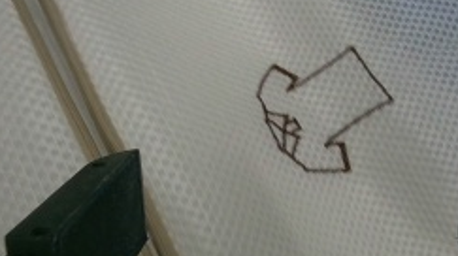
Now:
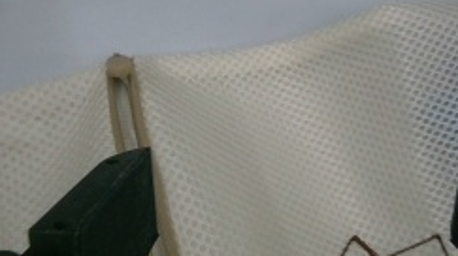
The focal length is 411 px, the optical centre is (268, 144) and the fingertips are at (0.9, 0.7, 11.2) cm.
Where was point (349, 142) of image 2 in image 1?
out of view
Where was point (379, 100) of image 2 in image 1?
out of view
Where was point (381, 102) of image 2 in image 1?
out of view
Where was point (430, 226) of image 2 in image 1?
[343, 40]
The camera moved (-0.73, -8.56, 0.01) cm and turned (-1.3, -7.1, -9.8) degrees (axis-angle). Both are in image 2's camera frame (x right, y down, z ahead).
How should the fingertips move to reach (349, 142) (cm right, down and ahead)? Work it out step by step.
In image 1: out of view, so can't triangulate
Depth by eye ≈ 20.7 cm
Right of the camera = (x − centre x) × depth ÷ focal length = (349 − 268) × 20.7 ÷ 411 = 4.1 cm
Down from the camera = (y − centre y) × depth ÷ focal length = (142 − 144) × 20.7 ÷ 411 = -0.1 cm
From the fingertips = (right, down, depth) − fingertips = (4.1, -0.1, 20.7) − (0.9, 0.7, 11.2) = (3.2, -0.8, 9.5) cm
Between the fingers? no
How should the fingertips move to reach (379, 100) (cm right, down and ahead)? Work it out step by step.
In image 1: out of view, so can't triangulate
Depth by eye ≈ 20.6 cm
Right of the camera = (x − centre x) × depth ÷ focal length = (379 − 268) × 20.6 ÷ 411 = 5.6 cm
Down from the camera = (y − centre y) × depth ÷ focal length = (100 − 144) × 20.6 ÷ 411 = -2.2 cm
From the fingertips = (right, down, depth) − fingertips = (5.6, -2.2, 20.6) − (0.9, 0.7, 11.2) = (4.7, -2.9, 9.4) cm
Between the fingers? no
